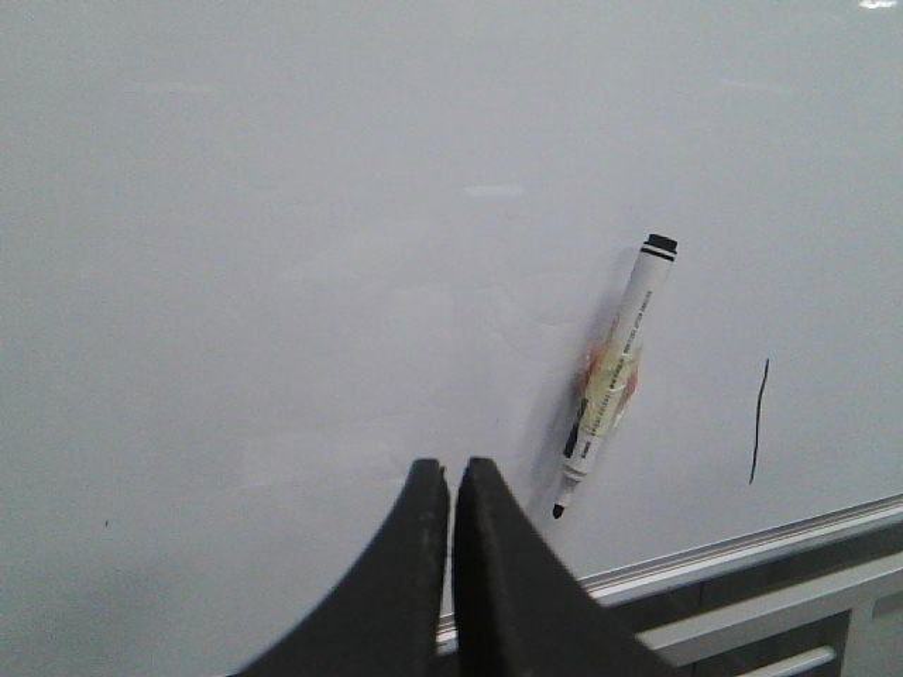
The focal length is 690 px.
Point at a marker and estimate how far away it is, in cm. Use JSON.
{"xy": [607, 394], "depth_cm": 33.0}
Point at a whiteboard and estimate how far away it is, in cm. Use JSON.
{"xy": [320, 240], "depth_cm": 27.3}
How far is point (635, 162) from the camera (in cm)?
31.3
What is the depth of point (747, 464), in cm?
38.5
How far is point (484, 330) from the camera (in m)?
0.308
